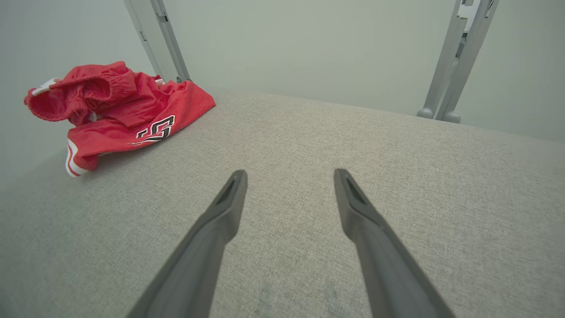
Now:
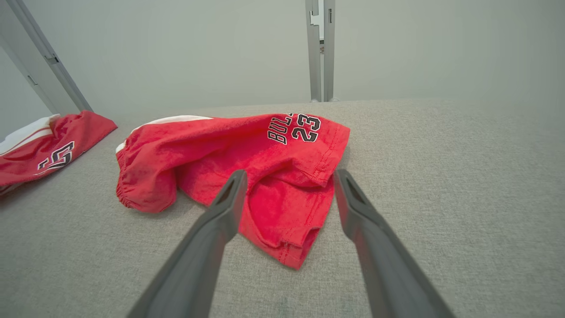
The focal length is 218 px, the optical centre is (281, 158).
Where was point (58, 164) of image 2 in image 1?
[156, 138]
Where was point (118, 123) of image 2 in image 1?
[217, 101]
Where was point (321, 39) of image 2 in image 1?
[465, 33]
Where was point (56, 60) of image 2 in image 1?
[166, 19]
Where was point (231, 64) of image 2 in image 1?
[338, 50]
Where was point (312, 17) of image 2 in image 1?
[462, 6]
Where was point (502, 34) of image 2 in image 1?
out of view
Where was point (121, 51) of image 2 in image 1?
[225, 18]
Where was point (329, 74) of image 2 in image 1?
[461, 83]
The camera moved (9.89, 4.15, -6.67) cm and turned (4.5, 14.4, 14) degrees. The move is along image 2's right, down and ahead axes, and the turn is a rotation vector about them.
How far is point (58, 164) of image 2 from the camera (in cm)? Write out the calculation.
Same point in image 1: (156, 138)
Lens distortion: too large to triangulate
Estimated depth ≈ 34.5 cm
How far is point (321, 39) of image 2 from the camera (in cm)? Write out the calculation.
Same point in image 1: (465, 33)
Lens distortion: too large to triangulate
Estimated depth ≈ 66.1 cm
